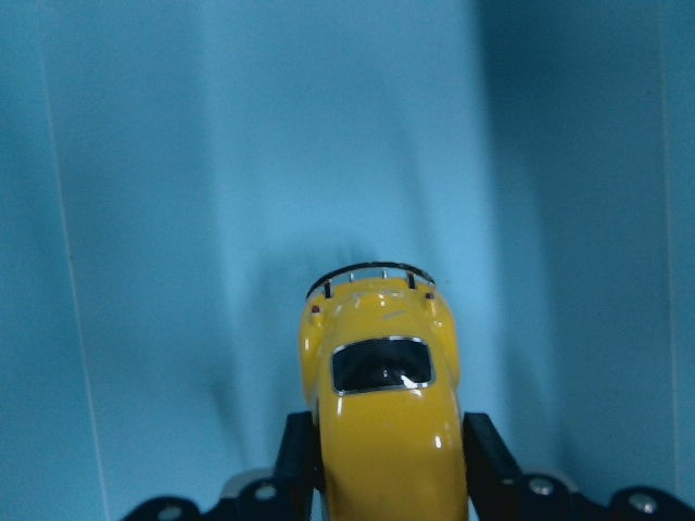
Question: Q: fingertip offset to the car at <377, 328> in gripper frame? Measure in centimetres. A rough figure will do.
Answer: 0 centimeters to the left, 4 centimeters up, 2 centimeters back

